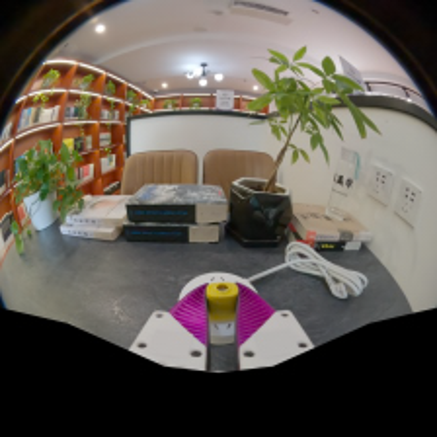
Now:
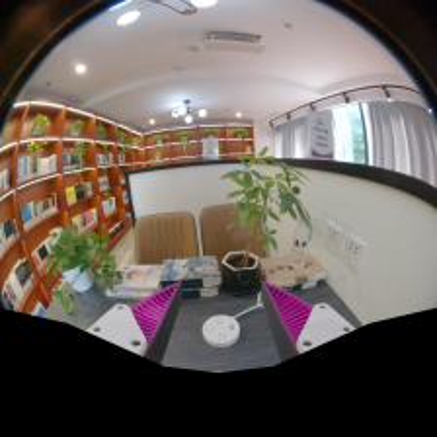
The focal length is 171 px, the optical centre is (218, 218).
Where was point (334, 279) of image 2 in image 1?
[380, 242]
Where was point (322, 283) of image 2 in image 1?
[365, 249]
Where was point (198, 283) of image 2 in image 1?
[187, 215]
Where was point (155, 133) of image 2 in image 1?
[166, 98]
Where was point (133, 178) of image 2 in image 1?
[135, 123]
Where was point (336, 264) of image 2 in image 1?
[385, 220]
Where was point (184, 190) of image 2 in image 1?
[189, 139]
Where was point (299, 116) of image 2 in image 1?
hidden
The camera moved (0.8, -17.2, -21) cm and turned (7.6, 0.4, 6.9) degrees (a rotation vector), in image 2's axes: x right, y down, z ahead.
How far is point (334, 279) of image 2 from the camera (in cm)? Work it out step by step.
Match in image 1: (380, 242)
Lens distortion: too large to triangulate
Depth by eye ≈ 48.2 cm
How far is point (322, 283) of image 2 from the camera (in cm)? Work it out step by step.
Match in image 1: (365, 249)
Lens distortion: too large to triangulate
Depth by eye ≈ 52.5 cm
